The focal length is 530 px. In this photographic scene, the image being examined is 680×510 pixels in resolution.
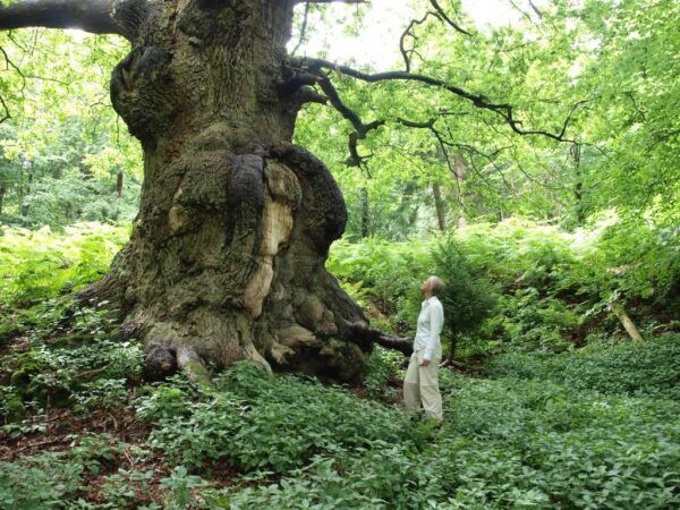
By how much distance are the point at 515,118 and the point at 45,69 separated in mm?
10480

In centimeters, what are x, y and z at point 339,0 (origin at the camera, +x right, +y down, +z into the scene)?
(-1, -444, 930)

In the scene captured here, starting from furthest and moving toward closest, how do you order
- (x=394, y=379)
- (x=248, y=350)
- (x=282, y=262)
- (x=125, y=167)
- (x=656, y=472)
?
1. (x=125, y=167)
2. (x=394, y=379)
3. (x=282, y=262)
4. (x=248, y=350)
5. (x=656, y=472)

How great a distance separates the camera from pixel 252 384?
199 inches

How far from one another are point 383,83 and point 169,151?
4552 mm

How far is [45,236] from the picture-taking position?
34.7ft

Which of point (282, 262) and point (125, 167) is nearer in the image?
point (282, 262)

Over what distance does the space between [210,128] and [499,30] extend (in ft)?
17.7

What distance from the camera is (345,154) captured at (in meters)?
12.9

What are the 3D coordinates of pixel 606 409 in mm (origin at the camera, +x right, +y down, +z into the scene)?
(3071, 1780, 6133)

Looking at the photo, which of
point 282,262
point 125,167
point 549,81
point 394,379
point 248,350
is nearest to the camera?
point 248,350

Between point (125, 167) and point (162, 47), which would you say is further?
point (125, 167)

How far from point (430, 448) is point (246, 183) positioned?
348 centimetres

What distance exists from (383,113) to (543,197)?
333 centimetres

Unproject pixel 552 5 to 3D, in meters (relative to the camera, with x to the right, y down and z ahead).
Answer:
(3.71, -4.36, 9.30)

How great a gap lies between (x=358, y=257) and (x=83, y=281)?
8886 mm

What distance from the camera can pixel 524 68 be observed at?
9.27 m

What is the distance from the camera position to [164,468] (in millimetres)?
3777

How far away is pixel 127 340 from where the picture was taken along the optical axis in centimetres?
591

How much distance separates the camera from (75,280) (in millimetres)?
8297

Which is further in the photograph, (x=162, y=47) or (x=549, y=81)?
(x=549, y=81)

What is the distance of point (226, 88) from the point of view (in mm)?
7094

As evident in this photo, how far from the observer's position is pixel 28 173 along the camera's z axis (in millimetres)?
23062
